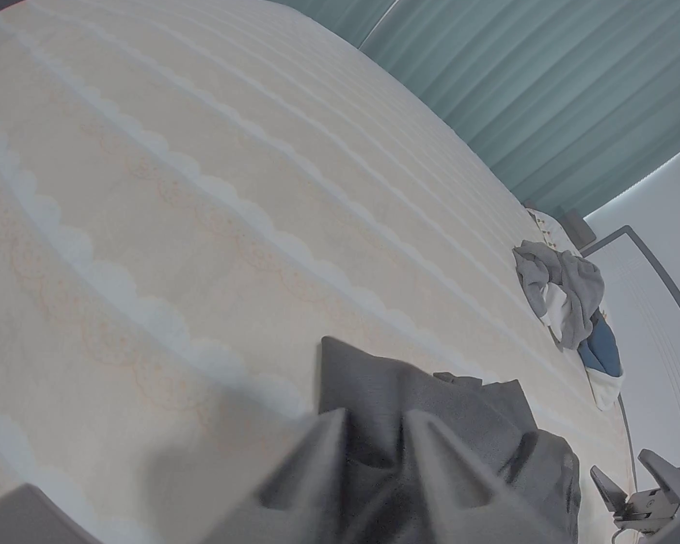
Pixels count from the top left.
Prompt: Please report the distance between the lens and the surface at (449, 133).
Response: Around 32.9 inches.

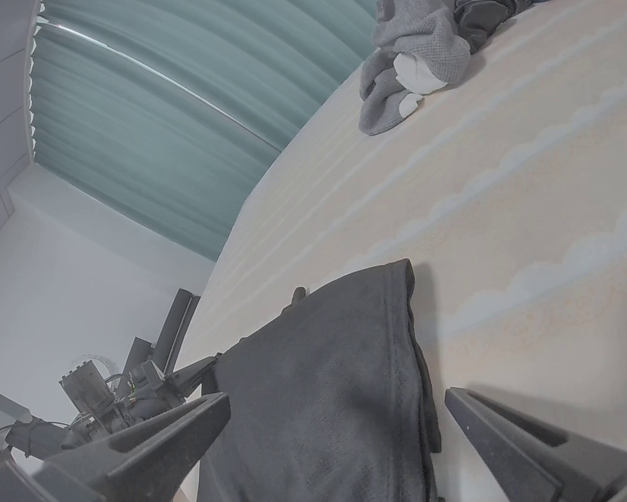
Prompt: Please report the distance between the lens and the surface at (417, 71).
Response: Around 9.2 inches.

